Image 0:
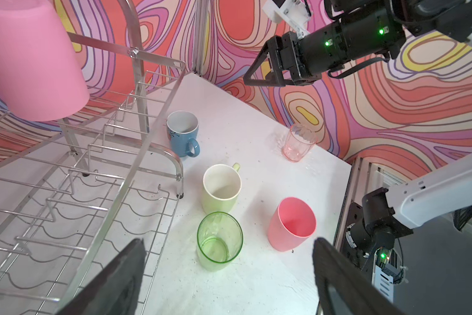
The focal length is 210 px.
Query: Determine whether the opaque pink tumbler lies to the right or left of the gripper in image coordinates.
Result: left
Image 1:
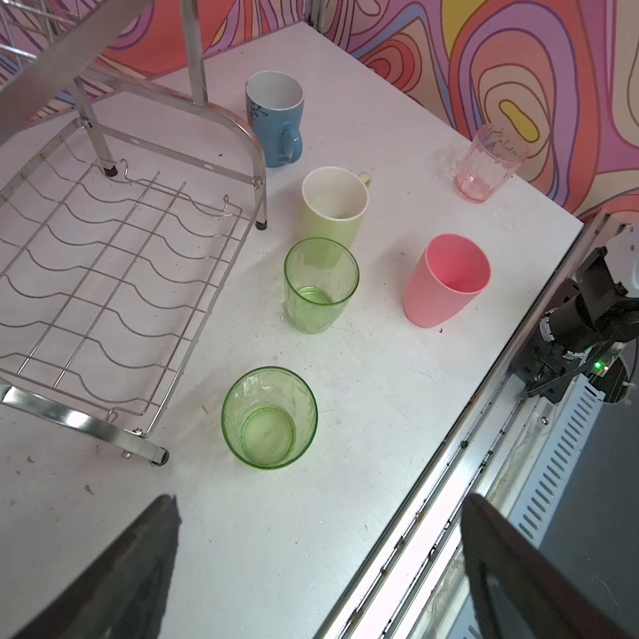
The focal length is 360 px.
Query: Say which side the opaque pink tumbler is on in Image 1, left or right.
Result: right
